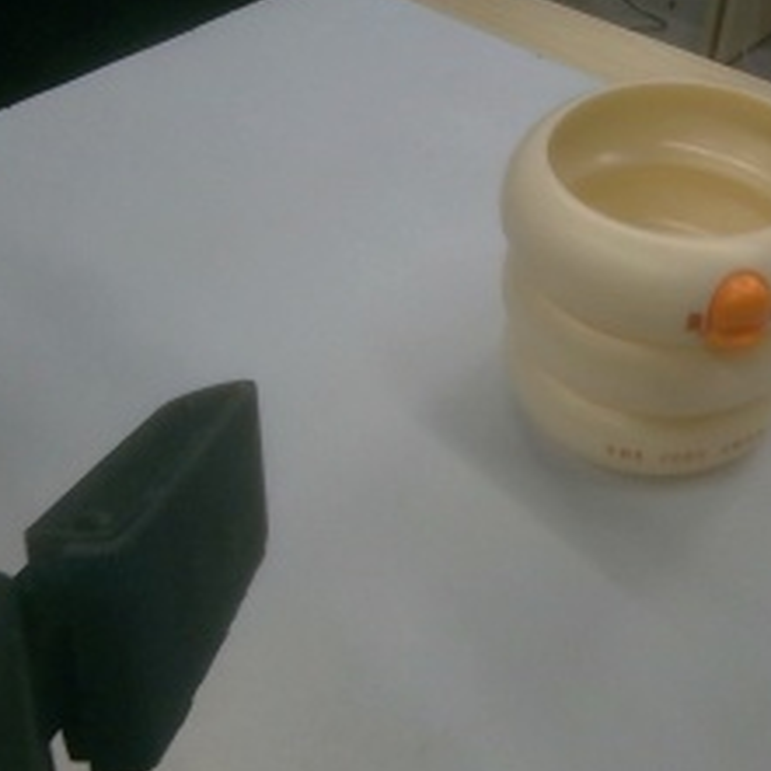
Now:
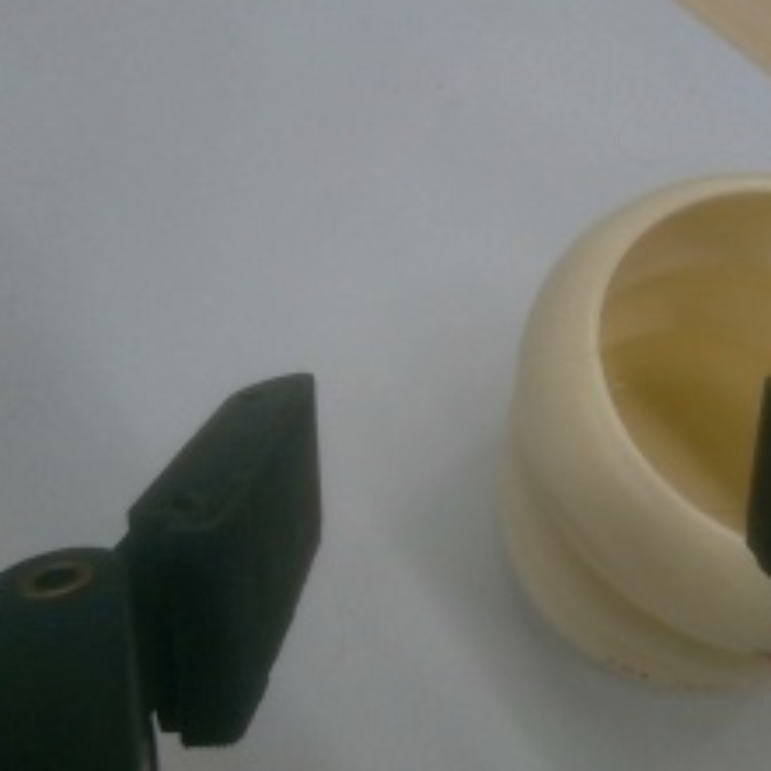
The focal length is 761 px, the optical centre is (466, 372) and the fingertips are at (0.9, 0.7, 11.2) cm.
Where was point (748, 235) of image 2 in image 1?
[633, 132]
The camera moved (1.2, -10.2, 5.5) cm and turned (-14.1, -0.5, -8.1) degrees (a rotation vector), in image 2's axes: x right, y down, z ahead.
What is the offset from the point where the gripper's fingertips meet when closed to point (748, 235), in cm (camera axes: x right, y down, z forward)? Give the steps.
Same point in image 1: (633, 132)
Lens distortion: small
Without the rotation = (633, 132) rotated by (14.1, 0.5, 8.1) degrees = (710, -65)
Shift in y = -65 − 235 = -300 px
Pixels from centre = -65 − 372 = -437 px
Depth = (focal length × move down − pixels from centre × move ahead) / shift = (761 × (-10.2) − (-437) × 5.5) / (-300) = (-7762.2 − (-2403.5)) / (-300) = -5358.7 / (-300) = 17.9 cm
Right of the camera = (x − centre x) × depth / focal length = (748 − 466) × 17.9 / 761 = 6.6 cm
Down from the camera = (y − centre y) × depth / focal length = (235 − 372) × 17.9 / 761 = -3.2 cm
From the fingertips = (right, down, depth) − fingertips = (6.6, -3.2, 17.9) − (0.9, 0.7, 11.2) = (5.7, -3.9, 6.7) cm
Would closing now pinch that exact spot? no
